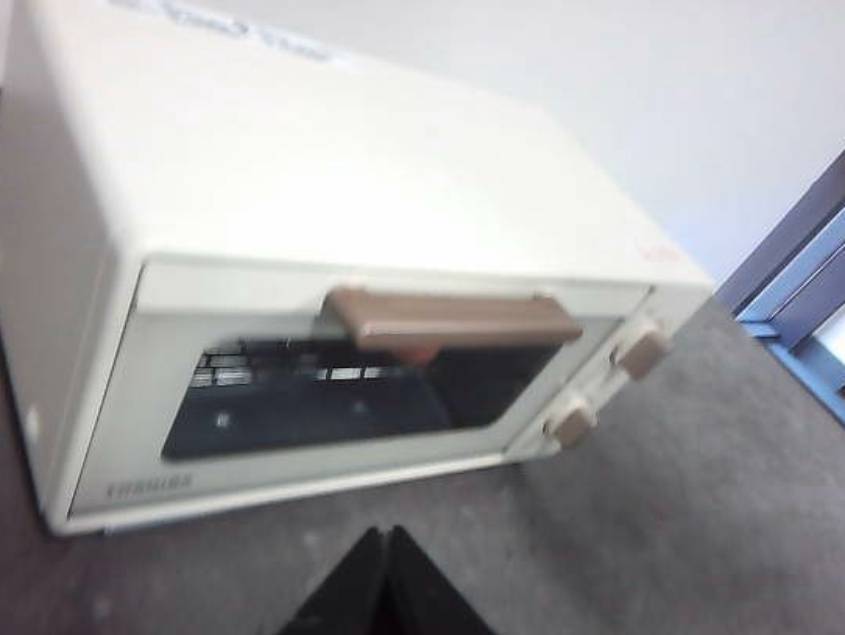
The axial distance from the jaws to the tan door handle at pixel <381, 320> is 15.8 cm.
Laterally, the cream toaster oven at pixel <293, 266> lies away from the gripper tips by 3.5 cm to the left.
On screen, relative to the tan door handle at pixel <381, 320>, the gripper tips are lower.
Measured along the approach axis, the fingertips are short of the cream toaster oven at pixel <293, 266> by 15.2 cm.
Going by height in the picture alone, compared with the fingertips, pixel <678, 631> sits lower.
